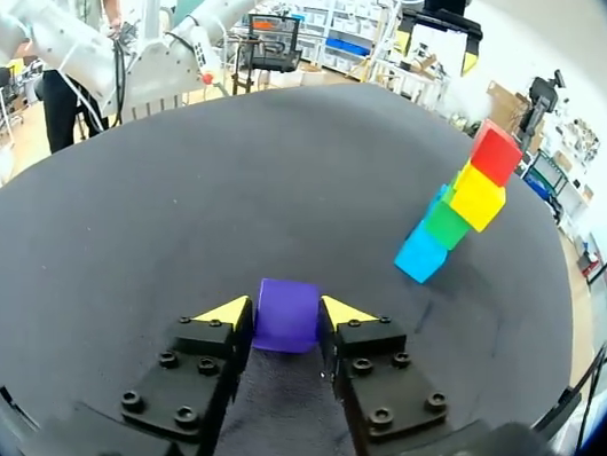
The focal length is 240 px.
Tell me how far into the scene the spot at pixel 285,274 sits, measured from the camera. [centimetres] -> 15.4 cm
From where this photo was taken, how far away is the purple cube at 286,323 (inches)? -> 4.1 in
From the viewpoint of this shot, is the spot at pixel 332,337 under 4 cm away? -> no
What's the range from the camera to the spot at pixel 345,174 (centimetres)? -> 24.4 cm
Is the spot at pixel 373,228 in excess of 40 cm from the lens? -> no
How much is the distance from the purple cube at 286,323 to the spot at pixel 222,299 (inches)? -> 1.9 in
